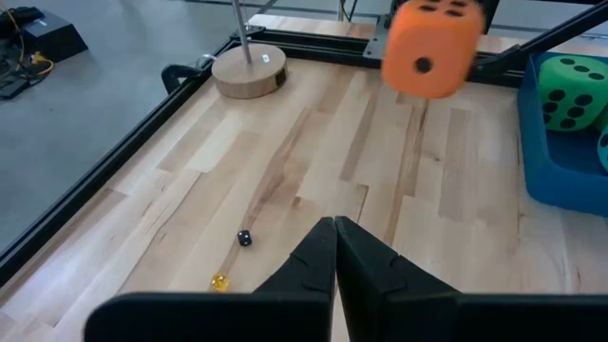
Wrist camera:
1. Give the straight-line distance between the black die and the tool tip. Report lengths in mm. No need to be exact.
268 millimetres
